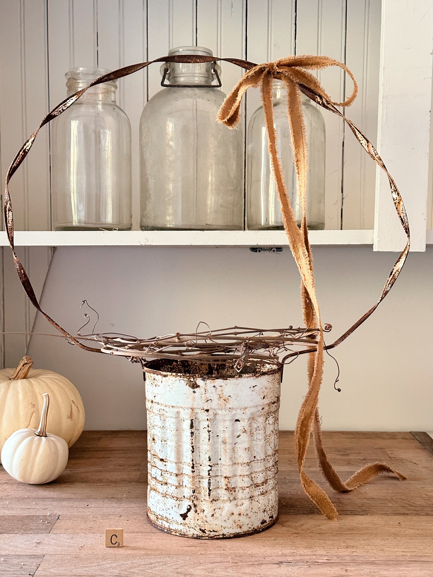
the glass jar located at <190, 153> longest dimension	23.5 cm.
the bundle of twigs located at <215, 345> length	26.0 cm.
deeper of the glass jar located at <190, 153> and the vintage tin can located at <212, 448>	The glass jar.
the glass jar located at <190, 153>_width	13.1 cm.
